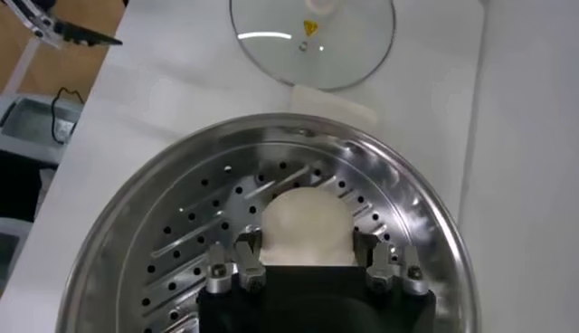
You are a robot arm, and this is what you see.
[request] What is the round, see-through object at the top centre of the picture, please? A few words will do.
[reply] A glass lid
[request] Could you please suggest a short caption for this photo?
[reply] Gripper at a pale bun in a metal steamer
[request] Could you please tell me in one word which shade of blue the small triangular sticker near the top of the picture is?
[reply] Yellow
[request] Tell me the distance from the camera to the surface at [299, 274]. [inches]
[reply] approx. 6.4 inches
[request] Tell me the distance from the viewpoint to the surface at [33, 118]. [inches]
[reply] approx. 37.1 inches
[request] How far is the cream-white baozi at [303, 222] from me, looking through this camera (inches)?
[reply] approx. 9.3 inches
